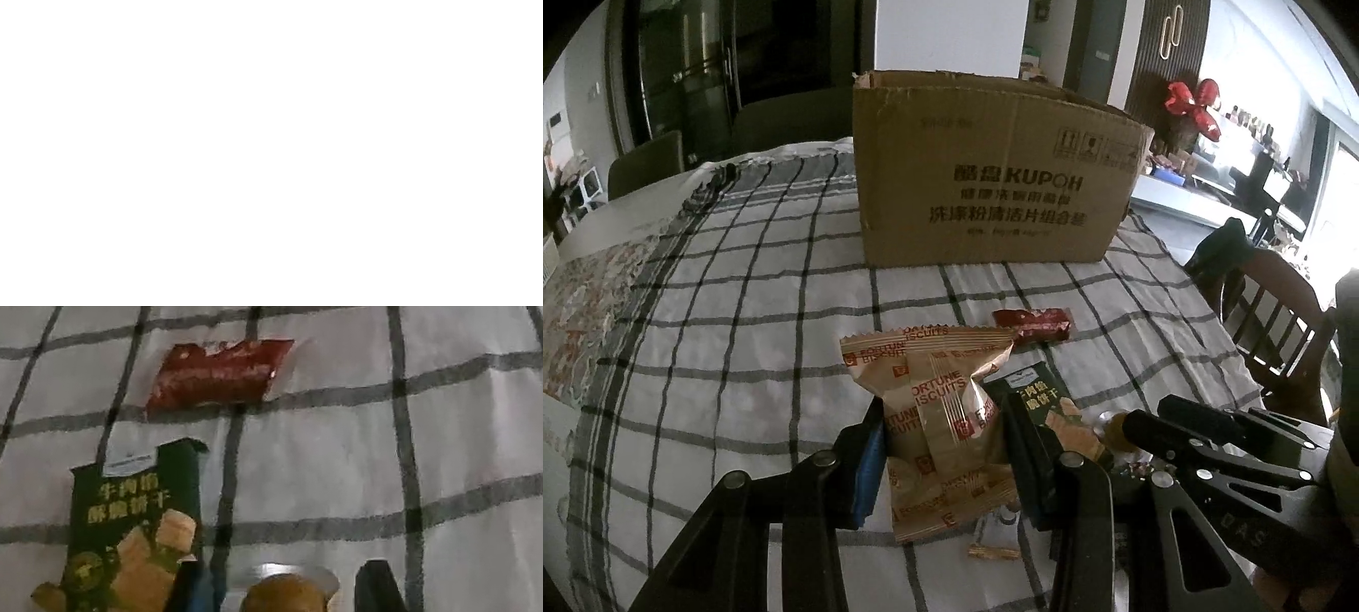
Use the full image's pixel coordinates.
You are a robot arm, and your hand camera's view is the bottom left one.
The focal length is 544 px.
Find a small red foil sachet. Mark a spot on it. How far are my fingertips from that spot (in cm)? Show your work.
Where the fingertips would meet: at (288, 579), depth ≈ 12.9 cm
Small red foil sachet: at (223, 375), depth ≈ 19.3 cm
Ahead = object depth − fingertip depth = 19.3 − 12.9 = 6.4 cm
Right of the fingertips ≈ -2.3 cm
Down from the fingertips ≈ -5.6 cm
Straight-line distance = √(ahead² + right² + down²) = √(6.4² + (-2.3)² + (-5.6)²) = 8.8 cm
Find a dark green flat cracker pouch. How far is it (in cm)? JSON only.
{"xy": [135, 536], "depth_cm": 16.3}
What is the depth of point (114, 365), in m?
0.24
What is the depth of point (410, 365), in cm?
19.9
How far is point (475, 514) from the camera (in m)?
0.16
